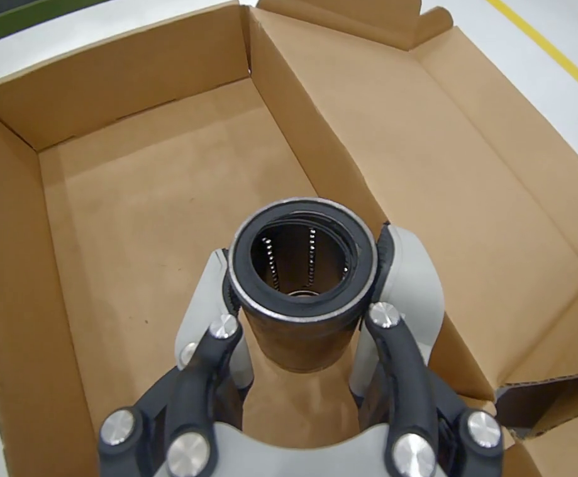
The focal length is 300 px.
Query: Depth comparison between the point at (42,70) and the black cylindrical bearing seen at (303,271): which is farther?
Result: That's the point at (42,70).
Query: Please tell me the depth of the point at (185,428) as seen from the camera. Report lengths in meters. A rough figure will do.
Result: 0.06 m or so.
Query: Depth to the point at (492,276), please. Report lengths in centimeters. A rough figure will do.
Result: The depth is 16 cm.
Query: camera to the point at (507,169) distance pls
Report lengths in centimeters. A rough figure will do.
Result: It's roughly 27 cm from the lens.
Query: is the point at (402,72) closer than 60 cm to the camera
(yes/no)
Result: yes
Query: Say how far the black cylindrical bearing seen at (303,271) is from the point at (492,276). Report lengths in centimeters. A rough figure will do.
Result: Around 12 cm, point to point.
